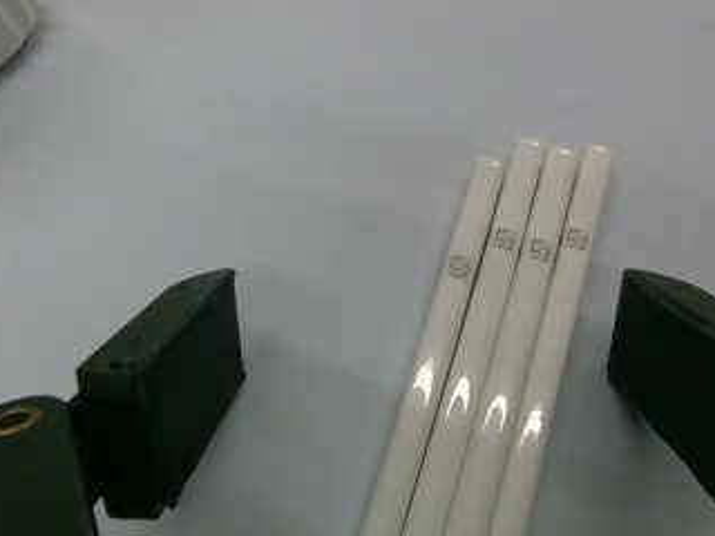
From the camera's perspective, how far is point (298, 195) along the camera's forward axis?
124 mm

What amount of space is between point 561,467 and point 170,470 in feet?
0.23

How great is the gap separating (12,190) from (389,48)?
111mm

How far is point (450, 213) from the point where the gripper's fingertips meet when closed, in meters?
0.02

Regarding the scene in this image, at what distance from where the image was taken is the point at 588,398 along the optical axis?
9.6 cm

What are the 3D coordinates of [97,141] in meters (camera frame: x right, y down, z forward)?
(-0.071, -0.034, 0.136)

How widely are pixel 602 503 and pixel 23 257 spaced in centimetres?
13.7

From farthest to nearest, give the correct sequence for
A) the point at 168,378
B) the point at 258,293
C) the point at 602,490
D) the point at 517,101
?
the point at 517,101
the point at 258,293
the point at 602,490
the point at 168,378

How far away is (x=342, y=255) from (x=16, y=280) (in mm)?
76

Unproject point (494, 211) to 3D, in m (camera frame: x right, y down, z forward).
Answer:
(0.033, -0.013, 0.113)

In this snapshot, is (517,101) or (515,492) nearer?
(515,492)

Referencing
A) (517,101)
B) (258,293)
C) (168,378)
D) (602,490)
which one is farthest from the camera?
(517,101)

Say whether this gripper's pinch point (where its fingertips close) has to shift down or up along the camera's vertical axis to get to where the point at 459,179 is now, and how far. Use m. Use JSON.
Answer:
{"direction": "up", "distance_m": 0.029}

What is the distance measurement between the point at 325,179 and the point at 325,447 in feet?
0.21

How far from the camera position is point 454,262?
0.345 feet

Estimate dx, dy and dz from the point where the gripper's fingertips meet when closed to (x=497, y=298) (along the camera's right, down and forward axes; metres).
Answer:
(0.014, 0.000, -0.011)

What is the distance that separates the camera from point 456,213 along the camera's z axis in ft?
0.39

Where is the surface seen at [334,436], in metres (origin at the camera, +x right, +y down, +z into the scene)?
(-0.004, 0.033, 0.096)

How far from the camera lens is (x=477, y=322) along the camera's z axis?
9.9cm

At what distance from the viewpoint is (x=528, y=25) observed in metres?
0.15

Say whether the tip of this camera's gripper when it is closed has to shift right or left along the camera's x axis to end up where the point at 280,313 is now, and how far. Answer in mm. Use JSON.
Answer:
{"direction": "left", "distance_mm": 32}

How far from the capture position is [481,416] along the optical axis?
0.297 ft

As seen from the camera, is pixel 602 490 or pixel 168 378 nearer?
pixel 168 378

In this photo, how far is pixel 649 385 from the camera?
2.96 inches

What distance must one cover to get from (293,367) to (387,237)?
37 millimetres

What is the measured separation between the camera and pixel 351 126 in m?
0.13

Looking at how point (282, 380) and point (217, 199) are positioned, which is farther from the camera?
point (217, 199)
